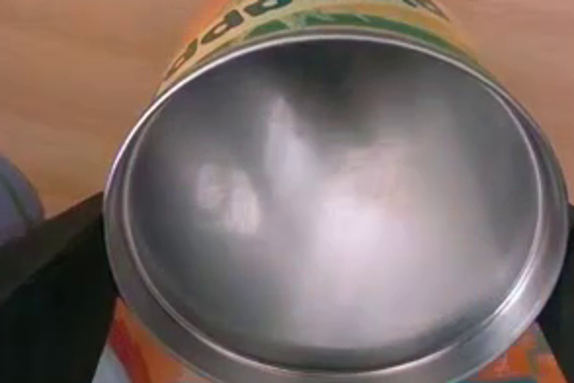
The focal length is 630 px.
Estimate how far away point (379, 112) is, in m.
0.096
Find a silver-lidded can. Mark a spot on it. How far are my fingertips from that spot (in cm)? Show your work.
Where the fingertips would meet: pixel (323, 219), depth: about 11.0 cm
Silver-lidded can: pixel (334, 202), depth: about 10.0 cm
Ahead = object depth - fingertip depth = 10.0 - 11.0 = -1.0 cm
Right of the fingertips: about 0.1 cm
Down from the fingertips: about -0.4 cm
Distance = sqrt(ahead^2 + right^2 + down^2) = sqrt((-1.0)^2 + 0.1^2 + (-0.4)^2) = 1.1 cm
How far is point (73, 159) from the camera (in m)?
0.226
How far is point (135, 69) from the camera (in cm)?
21.9
